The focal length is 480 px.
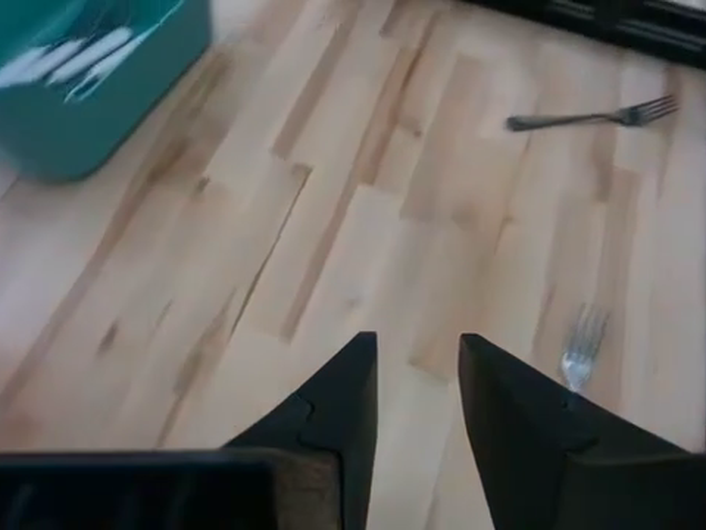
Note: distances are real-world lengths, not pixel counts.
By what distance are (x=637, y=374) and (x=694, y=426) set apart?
53 millimetres

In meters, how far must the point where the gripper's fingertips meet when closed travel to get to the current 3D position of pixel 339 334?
0.261

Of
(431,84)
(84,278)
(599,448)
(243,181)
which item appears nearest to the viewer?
(599,448)

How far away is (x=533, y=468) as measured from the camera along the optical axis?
68 mm

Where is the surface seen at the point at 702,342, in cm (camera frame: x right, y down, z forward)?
(28.4, 6.3, 37.0)

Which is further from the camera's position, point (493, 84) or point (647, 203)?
point (493, 84)

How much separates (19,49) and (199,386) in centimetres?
38.2

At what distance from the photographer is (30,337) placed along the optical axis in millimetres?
357

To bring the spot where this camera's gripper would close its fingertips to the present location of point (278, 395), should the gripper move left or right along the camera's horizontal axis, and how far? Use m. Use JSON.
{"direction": "left", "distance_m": 0.069}

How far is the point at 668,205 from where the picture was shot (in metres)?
0.427

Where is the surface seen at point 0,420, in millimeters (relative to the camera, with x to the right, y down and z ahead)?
(-240, 106, 332)

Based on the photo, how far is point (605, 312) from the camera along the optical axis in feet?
1.245

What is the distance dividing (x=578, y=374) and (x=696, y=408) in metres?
0.093

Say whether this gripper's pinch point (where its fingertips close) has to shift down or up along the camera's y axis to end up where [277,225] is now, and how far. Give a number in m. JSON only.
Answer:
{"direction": "up", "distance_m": 0.053}

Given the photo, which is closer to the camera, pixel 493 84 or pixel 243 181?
pixel 243 181

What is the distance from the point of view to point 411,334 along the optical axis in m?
0.367

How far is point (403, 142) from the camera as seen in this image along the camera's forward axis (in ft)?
1.471

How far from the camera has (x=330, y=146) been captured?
1.452 ft

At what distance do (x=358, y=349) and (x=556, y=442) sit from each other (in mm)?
43

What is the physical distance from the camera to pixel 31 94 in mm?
324

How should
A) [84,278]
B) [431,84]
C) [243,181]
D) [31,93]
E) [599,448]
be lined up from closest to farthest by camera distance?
[599,448] → [31,93] → [84,278] → [243,181] → [431,84]

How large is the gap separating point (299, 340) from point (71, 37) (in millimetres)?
385

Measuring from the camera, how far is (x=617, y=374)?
0.358 meters

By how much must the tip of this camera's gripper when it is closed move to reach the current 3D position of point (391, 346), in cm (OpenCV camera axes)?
(1.5, 4.2, 25.4)

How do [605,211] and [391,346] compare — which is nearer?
[391,346]

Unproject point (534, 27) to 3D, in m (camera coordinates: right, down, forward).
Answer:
(0.205, -0.267, 0.525)

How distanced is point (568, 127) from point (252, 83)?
1.037 feet
